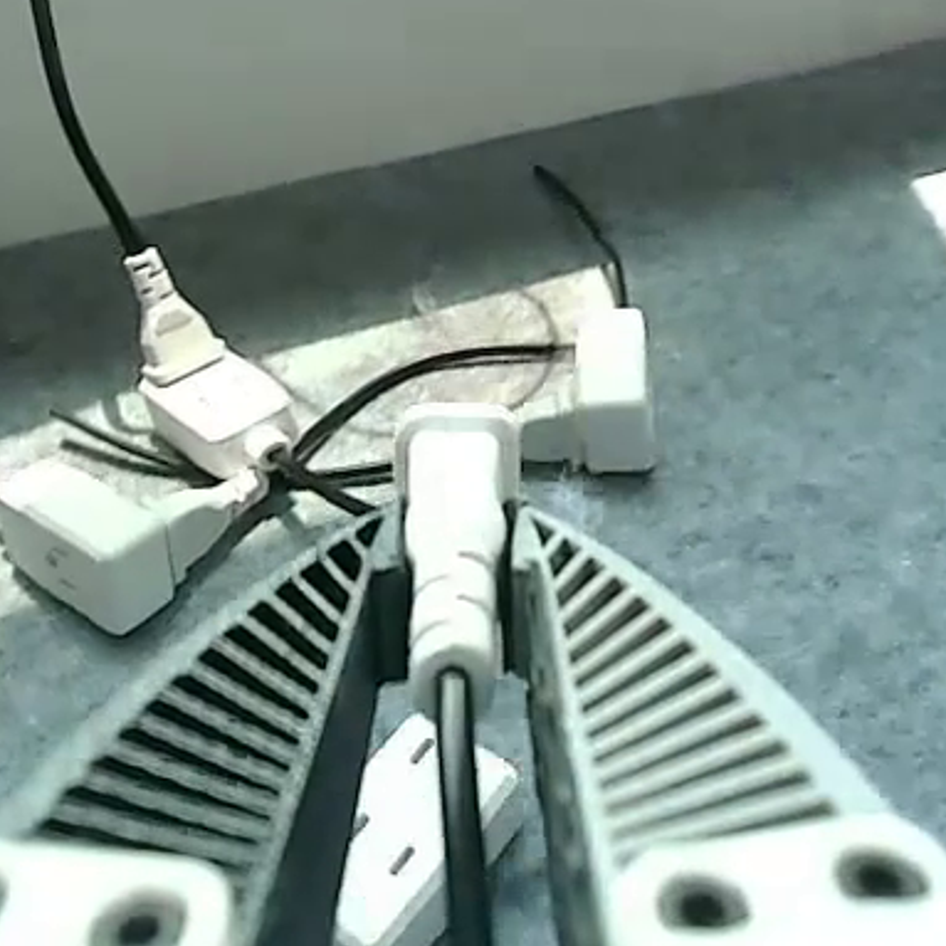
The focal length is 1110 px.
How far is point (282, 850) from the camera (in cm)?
8.2
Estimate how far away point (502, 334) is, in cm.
38.8
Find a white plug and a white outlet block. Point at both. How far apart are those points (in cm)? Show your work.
White plug: at (114, 554), depth ≈ 27.4 cm
White outlet block: at (393, 887), depth ≈ 21.8 cm
Gap in the image plane ≈ 9.2 cm
Depth gap = 27.4 - 21.8 = 5.6 cm
Straight-line distance = √(gap in the image plane² + depth gap²) = √(9.2² + 5.6²) = 10.8 cm
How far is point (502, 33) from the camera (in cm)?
46.6
